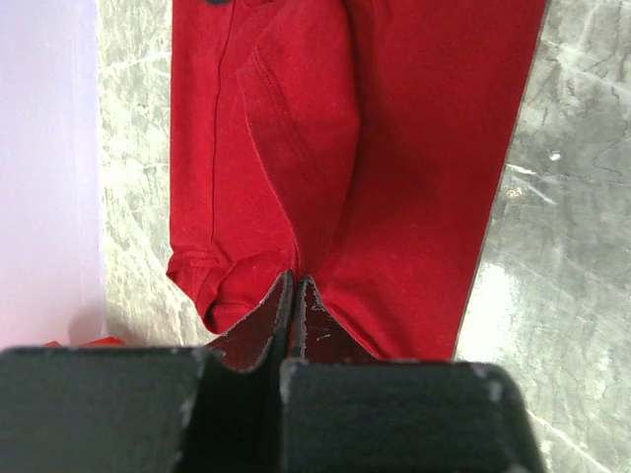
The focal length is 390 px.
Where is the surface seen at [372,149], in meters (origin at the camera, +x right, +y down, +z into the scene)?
(0.035, -0.054, 0.230)

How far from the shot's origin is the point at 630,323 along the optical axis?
18.0 cm

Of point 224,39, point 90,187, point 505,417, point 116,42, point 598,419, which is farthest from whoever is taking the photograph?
point 90,187

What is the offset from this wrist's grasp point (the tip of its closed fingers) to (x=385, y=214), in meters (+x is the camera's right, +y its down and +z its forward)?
(0.050, -0.033, 0.087)

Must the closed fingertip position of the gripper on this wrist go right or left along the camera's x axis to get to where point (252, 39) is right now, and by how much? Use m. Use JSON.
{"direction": "left", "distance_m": 0.036}

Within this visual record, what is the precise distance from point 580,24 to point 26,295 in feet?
1.783

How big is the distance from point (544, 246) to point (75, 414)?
0.215m

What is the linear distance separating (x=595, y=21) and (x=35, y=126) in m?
0.471

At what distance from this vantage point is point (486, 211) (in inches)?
8.15

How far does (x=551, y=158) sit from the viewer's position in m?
0.187

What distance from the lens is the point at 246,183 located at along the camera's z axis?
0.991ft

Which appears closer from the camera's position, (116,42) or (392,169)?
(392,169)

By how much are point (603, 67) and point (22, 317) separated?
0.561 metres

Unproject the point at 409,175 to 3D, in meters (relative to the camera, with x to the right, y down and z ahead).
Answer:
(0.055, -0.036, 0.222)

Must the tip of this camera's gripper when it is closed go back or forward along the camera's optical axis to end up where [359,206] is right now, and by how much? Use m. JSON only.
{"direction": "forward", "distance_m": 0.094}

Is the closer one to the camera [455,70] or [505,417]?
[505,417]

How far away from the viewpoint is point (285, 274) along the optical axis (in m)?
0.147

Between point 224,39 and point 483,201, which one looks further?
point 224,39

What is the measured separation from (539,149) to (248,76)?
0.168 m

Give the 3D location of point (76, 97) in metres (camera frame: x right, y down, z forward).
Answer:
(-0.258, -0.154, 0.415)

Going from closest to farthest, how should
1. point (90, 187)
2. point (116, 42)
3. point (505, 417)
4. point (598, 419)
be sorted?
point (505, 417) < point (598, 419) < point (116, 42) < point (90, 187)

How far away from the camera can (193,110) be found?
0.323 metres

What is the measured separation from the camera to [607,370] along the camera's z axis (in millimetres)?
188

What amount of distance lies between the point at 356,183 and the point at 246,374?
20.5 centimetres

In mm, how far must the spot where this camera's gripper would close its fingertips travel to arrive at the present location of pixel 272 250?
153

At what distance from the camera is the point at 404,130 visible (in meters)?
0.218

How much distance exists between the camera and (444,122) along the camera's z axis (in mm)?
206
